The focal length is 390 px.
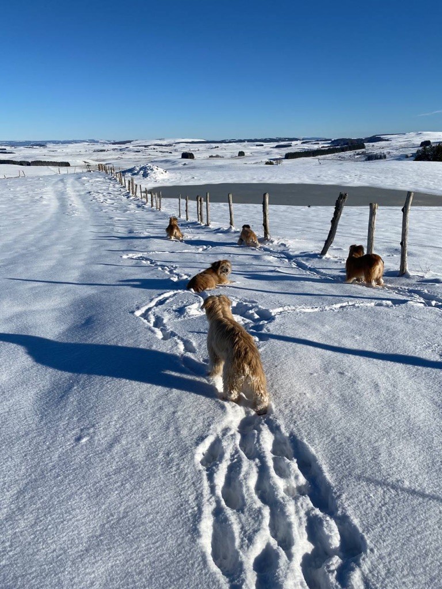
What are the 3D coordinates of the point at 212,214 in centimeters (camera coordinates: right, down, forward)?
(-52, -469, 2273)

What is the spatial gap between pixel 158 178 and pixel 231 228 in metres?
32.0

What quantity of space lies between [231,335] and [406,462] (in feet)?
5.86

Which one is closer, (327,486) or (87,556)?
(87,556)

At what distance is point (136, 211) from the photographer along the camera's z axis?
74.1 ft

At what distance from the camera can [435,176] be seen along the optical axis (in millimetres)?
39656

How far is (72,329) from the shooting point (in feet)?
18.5

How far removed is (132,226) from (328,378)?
1421 cm

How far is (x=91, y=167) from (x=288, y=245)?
223 feet

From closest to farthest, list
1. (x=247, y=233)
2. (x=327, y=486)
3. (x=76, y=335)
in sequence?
1. (x=327, y=486)
2. (x=76, y=335)
3. (x=247, y=233)

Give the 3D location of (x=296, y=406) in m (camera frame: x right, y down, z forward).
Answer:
(0.74, 1.09, 3.79)

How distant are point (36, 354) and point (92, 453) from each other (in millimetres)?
2197

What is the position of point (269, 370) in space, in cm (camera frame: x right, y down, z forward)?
(55, 86, 444)

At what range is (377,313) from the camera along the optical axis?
20.5ft

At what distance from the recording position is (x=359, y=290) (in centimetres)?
764

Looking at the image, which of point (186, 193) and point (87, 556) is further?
point (186, 193)

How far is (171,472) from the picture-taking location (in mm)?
2973

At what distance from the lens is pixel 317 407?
3.77 meters

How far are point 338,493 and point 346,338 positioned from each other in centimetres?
276

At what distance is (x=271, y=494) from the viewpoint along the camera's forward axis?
9.26ft

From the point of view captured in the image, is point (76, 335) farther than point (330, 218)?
No

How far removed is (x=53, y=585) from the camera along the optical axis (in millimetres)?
2168

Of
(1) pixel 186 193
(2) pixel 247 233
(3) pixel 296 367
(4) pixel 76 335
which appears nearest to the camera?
(3) pixel 296 367
